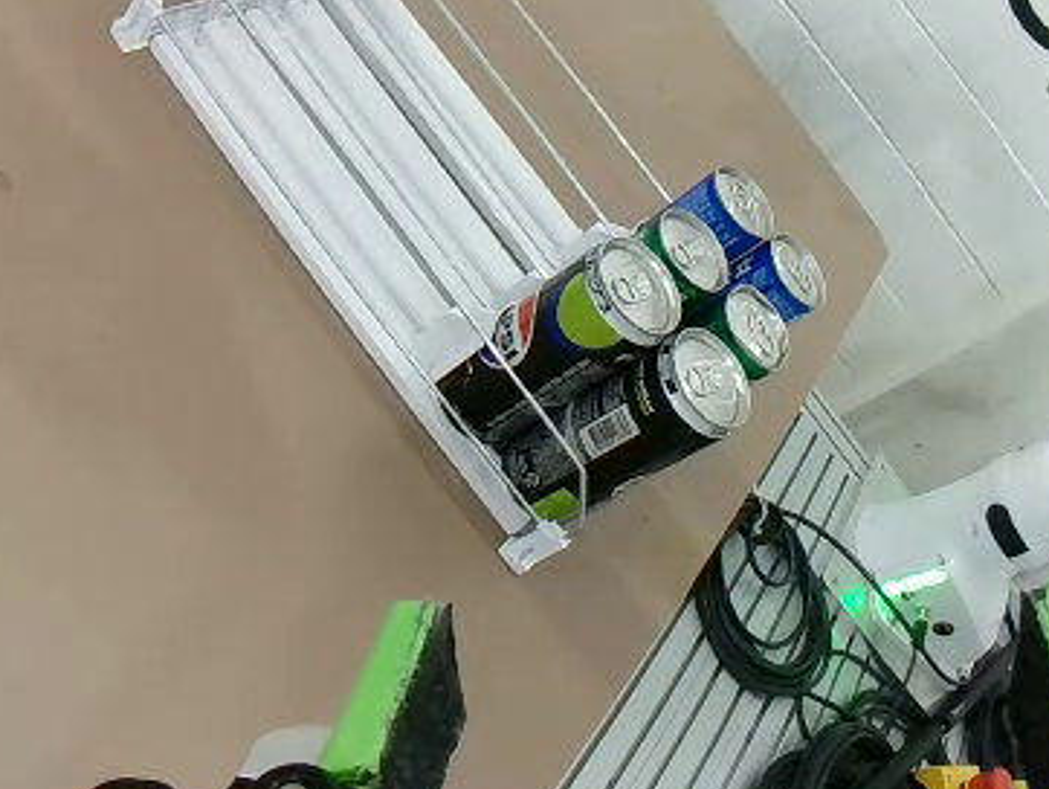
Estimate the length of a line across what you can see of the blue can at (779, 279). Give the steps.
Actual span ~ 5.0 cm
Opposite edges: (756, 246), (805, 315)
Apparent span = sqrt((805 - 756)**2 + (315 - 246)**2) = 85 px
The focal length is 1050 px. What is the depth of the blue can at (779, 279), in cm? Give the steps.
Distance from the camera = focal length * actual span / apparent span = 1050 * 5.0 / 85 = 61.8 cm
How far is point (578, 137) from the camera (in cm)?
79.7
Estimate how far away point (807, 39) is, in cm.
199.0
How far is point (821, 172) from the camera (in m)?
1.086
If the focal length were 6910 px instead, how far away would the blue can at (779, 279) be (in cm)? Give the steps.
Distance from the camera = focal length * actual span / apparent span = 6910 * 5.0 / 85 = 406.5 cm
